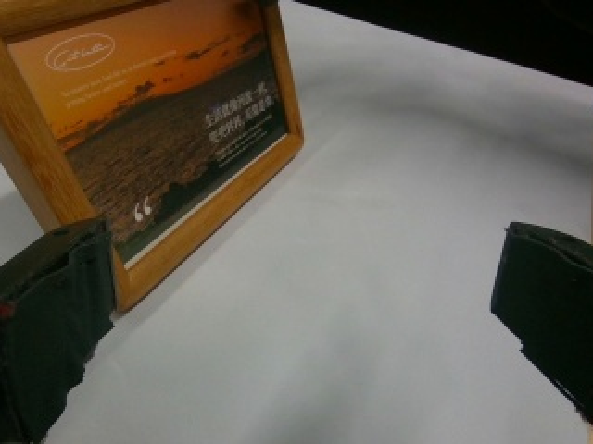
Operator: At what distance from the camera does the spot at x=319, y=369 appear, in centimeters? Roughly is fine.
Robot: 17 centimeters
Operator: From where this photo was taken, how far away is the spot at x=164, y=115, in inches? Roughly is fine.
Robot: 7 inches
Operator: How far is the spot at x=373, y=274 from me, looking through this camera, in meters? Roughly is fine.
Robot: 0.21 meters
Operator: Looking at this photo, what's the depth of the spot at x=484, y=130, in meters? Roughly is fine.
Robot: 0.35 meters
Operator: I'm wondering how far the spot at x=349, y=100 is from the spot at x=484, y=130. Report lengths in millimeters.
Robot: 116 millimeters
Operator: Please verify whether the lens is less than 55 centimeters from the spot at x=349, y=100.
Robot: yes
